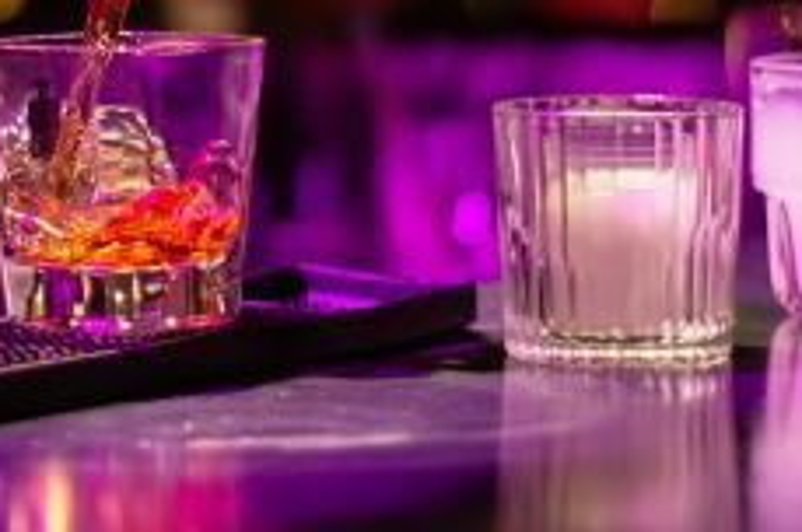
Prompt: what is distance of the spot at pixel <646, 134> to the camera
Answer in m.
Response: 1.147

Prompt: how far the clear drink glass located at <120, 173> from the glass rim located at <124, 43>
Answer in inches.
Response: 1.7

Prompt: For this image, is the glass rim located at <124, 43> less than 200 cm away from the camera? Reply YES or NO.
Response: YES

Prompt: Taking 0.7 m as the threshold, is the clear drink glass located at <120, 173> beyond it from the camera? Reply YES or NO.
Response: YES

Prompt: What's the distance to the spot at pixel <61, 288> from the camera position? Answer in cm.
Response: 112.5

